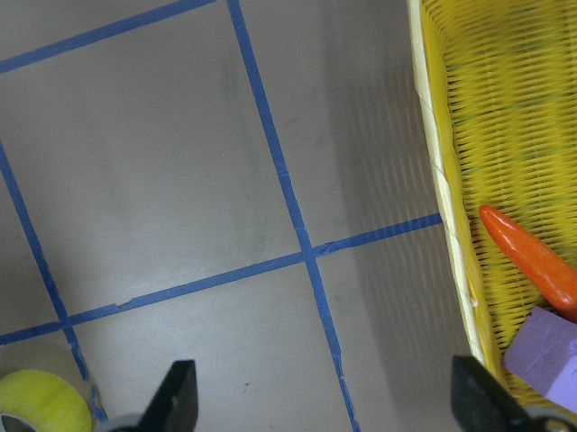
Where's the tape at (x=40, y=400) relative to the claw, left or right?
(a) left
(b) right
a
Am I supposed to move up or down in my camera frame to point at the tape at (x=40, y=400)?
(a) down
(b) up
a
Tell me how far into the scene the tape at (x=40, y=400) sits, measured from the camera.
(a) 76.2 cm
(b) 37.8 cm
b
